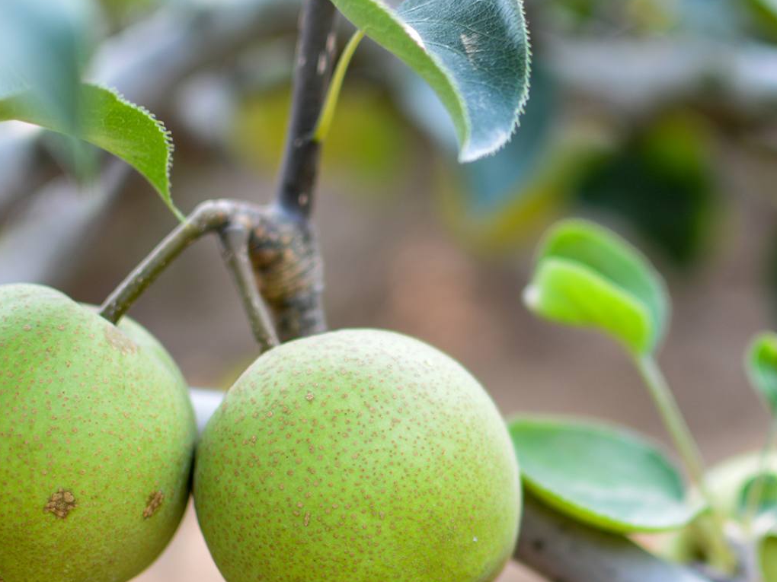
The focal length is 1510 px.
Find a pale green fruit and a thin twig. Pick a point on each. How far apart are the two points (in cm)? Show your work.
Pale green fruit: pixel (356, 485), depth ≈ 25.6 cm
Thin twig: pixel (164, 256), depth ≈ 27.5 cm
Gap across the image ≈ 5.4 cm
Depth gap = 27.5 - 25.6 = 1.9 cm
Distance = √(gap across the image² + depth gap²) = √(5.4² + 1.9²) = 5.7 cm
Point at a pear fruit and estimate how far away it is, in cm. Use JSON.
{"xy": [36, 446], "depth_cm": 24.9}
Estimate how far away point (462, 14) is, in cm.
25.4
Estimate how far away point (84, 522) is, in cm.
25.6
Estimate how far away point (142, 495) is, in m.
0.263
